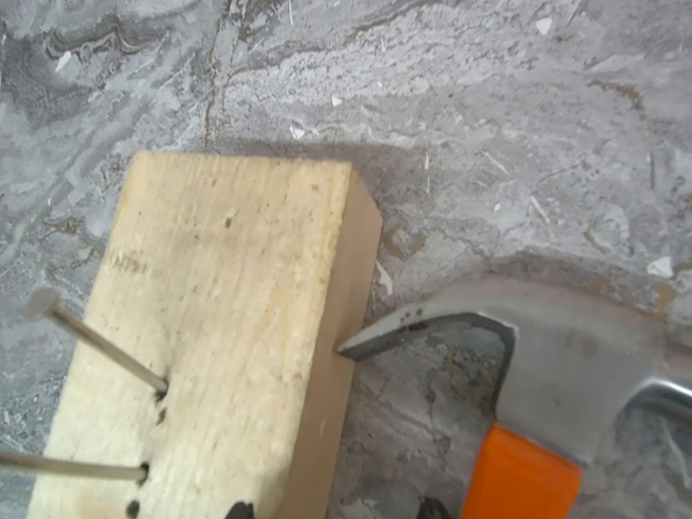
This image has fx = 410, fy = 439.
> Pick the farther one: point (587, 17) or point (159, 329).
point (587, 17)
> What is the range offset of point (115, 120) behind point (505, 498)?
114 mm
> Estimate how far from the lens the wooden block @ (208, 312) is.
116 mm
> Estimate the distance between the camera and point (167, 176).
135 mm
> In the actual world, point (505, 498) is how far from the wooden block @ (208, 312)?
90 mm
